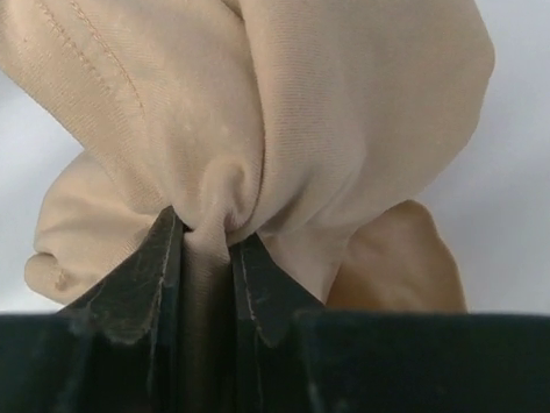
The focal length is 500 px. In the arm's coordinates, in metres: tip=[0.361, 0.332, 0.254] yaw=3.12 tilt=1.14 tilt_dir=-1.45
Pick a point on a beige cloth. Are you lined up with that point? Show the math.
Beige cloth: at (255, 57)
Going straight down, the gripper lands at: (212, 229)
Error right in the image ≈ 0.021 m
Error up in the image ≈ 0.035 m
Image right, in the arm's axes = (cos(yaw), sin(yaw)) = (cos(3.12), sin(3.12)) = (-1.000, 0.022)
Image up, in the arm's axes = (-sin(yaw), cos(yaw)) = (-0.022, -1.000)
Move = error right · image right + error up · image up = 0.021 · (-1.000, 0.022) + 0.035 · (-0.022, -1.000) = (-0.022, -0.035) m
Goal = tip + move = (0.361, 0.332) + (-0.022, -0.035) = (0.339, 0.297) m
Distance to move = √((-0.022)² + (-0.035)²) = 0.041 m
Lined up (within 0.02 m)? 0.041 ≥ 0.02, so no
